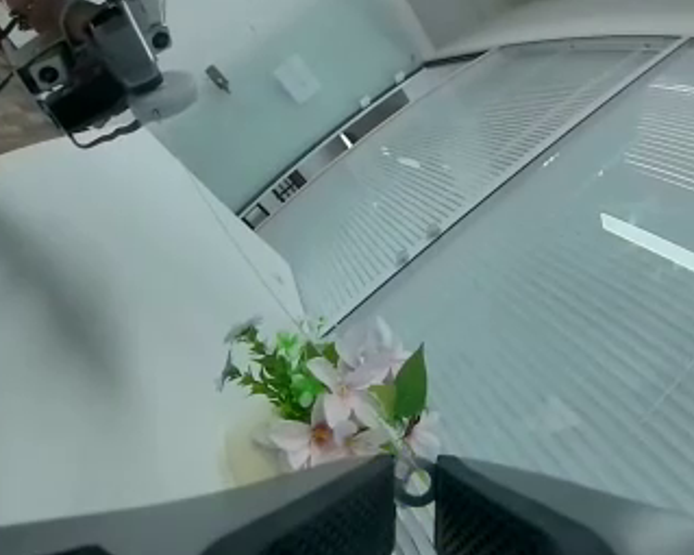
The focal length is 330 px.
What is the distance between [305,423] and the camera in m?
0.240

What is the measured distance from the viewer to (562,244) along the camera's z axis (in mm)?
493

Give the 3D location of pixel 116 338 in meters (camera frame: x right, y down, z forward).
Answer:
(-0.229, 0.056, 0.298)

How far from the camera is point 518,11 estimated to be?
180.2 centimetres

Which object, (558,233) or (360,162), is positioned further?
(360,162)

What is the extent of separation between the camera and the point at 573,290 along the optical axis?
0.430 m

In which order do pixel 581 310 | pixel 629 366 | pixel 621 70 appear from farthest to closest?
pixel 621 70
pixel 581 310
pixel 629 366

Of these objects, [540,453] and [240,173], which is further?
[240,173]

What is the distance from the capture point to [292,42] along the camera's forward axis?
2010 mm

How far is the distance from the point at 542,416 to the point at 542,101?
37.98 inches

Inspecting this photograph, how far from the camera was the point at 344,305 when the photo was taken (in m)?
0.775

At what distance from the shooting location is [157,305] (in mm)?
392

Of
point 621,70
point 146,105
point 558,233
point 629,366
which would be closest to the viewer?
point 146,105

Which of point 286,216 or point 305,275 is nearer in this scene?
point 305,275

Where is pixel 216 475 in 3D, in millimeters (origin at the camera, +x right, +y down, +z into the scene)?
(-127, 178, 272)

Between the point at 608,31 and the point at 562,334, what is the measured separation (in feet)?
4.293

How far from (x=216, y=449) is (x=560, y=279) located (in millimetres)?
529

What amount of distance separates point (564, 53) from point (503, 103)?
46.4cm

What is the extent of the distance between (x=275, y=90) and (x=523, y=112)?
180.9 cm

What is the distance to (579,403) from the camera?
1.078 feet

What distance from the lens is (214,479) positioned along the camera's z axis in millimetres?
266

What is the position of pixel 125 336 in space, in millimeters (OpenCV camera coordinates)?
(-227, 56, 311)

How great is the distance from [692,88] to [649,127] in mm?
230
